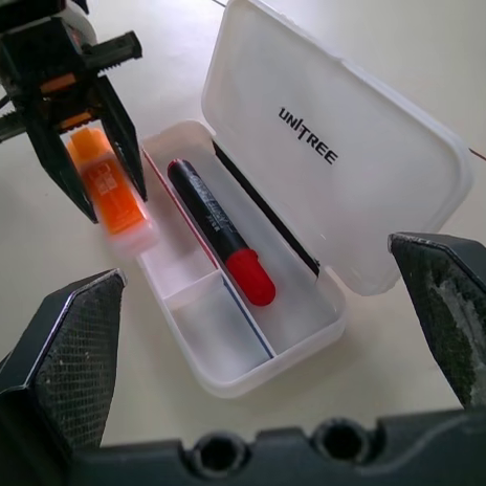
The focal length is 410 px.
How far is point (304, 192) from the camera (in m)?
0.236
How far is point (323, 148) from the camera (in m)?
0.223
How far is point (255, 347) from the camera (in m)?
0.223
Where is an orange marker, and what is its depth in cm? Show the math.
Position in the image: (126, 220)
Edge pixels: (92, 201), (129, 181)
Span in the image = sqrt((129 - 92)^2 + (201 - 181)^2) = 42 px
Actual span ≈ 2.3 cm
Depth = focal length * actual span / span in the image = 410 * 2.3 / 42 = 22.5 cm
